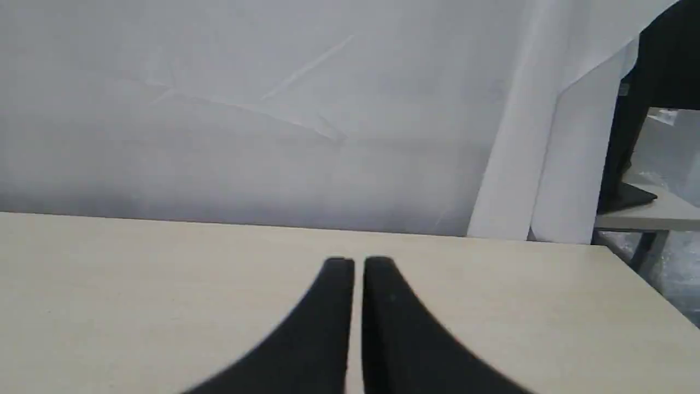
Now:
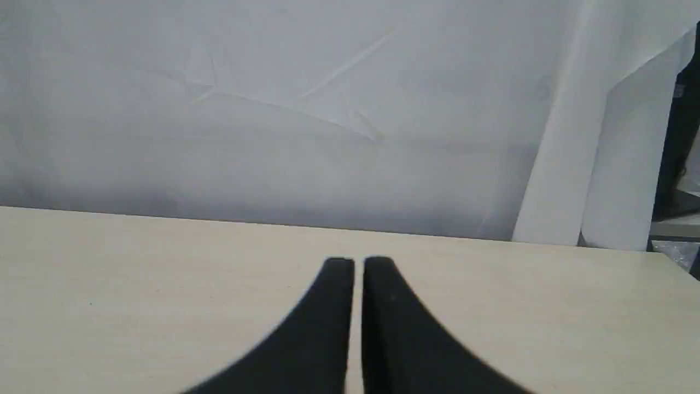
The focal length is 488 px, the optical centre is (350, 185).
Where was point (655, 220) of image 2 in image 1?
[599, 214]
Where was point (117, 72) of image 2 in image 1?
[72, 73]
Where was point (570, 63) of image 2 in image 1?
[522, 69]
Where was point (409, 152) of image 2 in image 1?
[369, 153]
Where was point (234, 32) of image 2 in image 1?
[193, 34]
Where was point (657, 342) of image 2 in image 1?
[596, 335]
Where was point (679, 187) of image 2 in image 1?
[623, 179]
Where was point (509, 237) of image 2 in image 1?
[464, 233]
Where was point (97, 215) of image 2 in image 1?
[54, 218]
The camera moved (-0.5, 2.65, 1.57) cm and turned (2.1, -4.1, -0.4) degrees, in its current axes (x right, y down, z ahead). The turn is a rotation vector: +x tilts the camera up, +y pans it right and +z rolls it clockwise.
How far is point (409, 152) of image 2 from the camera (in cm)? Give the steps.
In image 1: (369, 153)
Lens distortion: small
With the camera's turn undone = (369, 153) rotated by (-2.1, 4.1, 0.4) degrees = (404, 171)
Disparity in y = 171 − 152 = 19 px
Pixels from centre = 171 − 185 = -14 px
Depth = (focal length × move down − pixels from centre × move ahead) / disparity = (488 × 2.65 − (-14) × 1.57) / 19 = (1293.2 − (-21.98)) / 19 = 1315.18 / 19 = 69.2 cm
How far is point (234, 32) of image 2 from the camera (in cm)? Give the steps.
In image 1: (193, 34)
Lens distortion: small
With the camera's turn undone = (193, 34) rotated by (-2.1, 4.1, 0.4) degrees = (233, 55)
Disparity in y = 55 − 32 = 23 px
Pixels from centre = 55 − 185 = -130 px
Depth = (focal length × move down − pixels from centre × move ahead) / disparity = (488 × 2.65 − (-130) × 1.57) / 23 = (1293.2 − (-204.1)) / 23 = 1497.3 / 23 = 65.1 cm
